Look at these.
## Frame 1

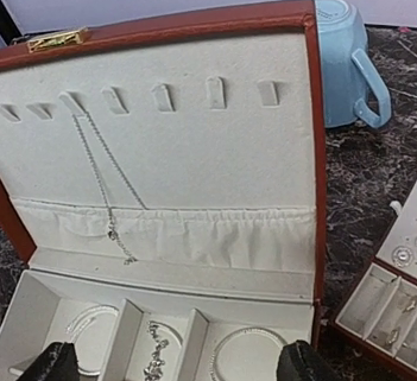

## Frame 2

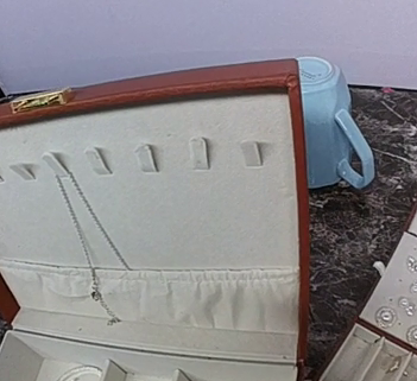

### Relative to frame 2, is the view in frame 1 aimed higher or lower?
Lower.

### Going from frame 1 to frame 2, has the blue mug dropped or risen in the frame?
Dropped.

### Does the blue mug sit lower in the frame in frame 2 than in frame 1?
Yes.

